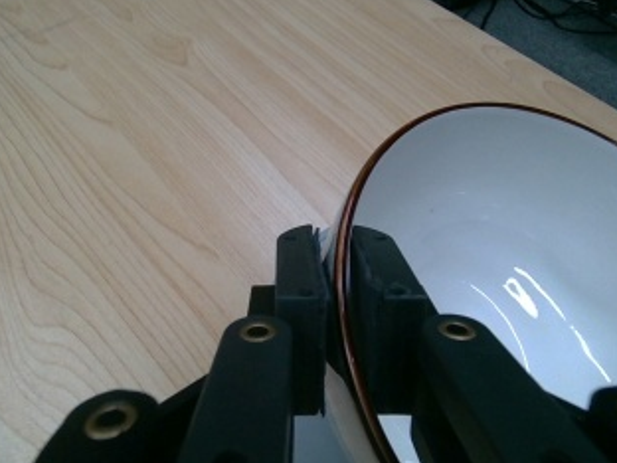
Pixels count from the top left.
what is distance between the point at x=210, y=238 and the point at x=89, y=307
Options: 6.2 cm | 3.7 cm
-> 6.2 cm
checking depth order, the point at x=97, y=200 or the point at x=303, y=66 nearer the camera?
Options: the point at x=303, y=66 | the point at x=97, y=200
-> the point at x=97, y=200
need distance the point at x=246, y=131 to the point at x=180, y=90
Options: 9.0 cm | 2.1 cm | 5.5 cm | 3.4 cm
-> 5.5 cm
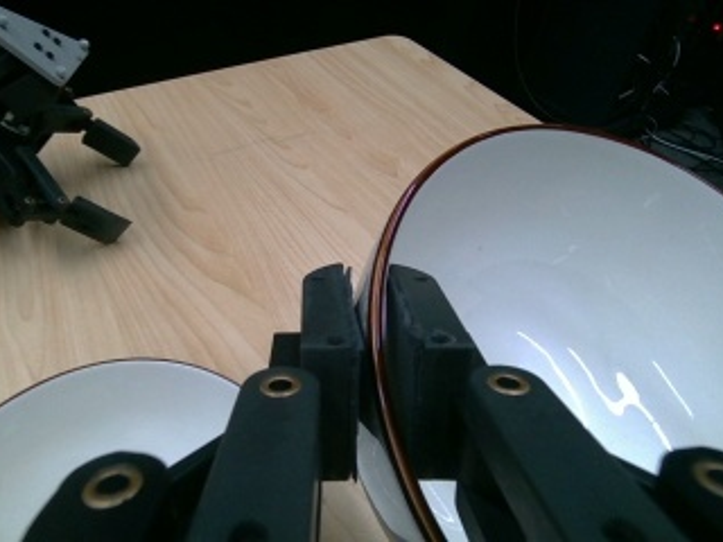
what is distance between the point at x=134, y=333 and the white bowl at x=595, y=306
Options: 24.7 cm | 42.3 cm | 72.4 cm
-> 24.7 cm
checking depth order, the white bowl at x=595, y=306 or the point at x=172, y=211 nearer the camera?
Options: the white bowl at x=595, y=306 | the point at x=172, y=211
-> the white bowl at x=595, y=306
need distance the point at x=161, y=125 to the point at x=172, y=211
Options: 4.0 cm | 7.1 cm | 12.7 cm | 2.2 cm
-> 12.7 cm
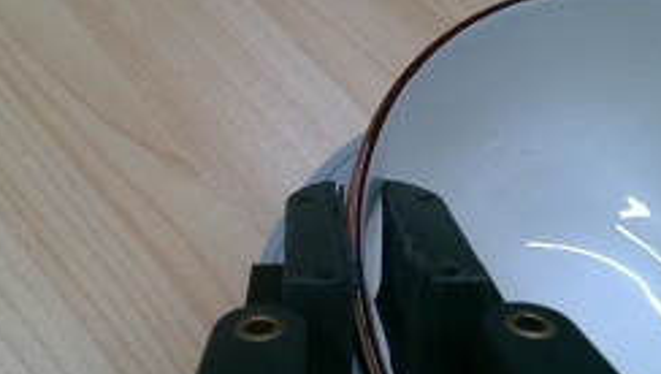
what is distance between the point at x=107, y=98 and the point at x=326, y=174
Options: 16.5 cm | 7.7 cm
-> 7.7 cm
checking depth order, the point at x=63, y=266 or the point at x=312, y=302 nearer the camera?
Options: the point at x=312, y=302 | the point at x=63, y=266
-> the point at x=312, y=302
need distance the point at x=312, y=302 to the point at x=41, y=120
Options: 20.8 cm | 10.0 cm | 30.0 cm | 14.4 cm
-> 14.4 cm
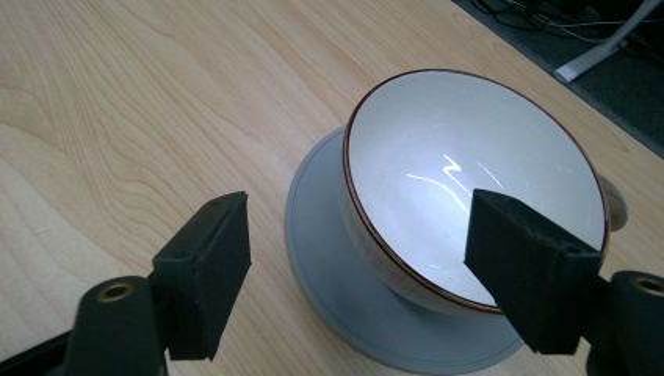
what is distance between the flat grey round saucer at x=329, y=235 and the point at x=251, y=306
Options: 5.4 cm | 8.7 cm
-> 5.4 cm
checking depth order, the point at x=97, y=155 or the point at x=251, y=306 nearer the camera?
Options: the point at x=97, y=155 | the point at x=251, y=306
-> the point at x=251, y=306
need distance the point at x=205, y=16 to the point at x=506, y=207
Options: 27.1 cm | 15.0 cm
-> 27.1 cm
